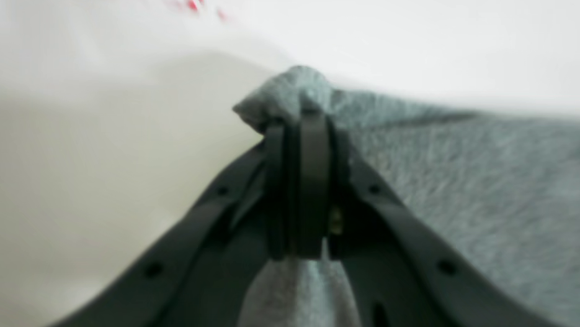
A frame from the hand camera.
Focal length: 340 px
[request] What is the depth value of the point at [41, 181] (metres)? Number only.
[reply] 0.131
[request] Estimate how far from the lens the point at [383, 214] is. Measure in metres. Number only.
[reply] 0.076
[request] I need the actual distance from the smooth white desk at pixel [55, 147] to the point at [386, 91], not the on-screen one. Measure in metres. Number only.
[reply] 0.128
[request] Any idea how far the point at [383, 214] is from the point at [41, 181] (metres)? Number only.
[reply] 0.128
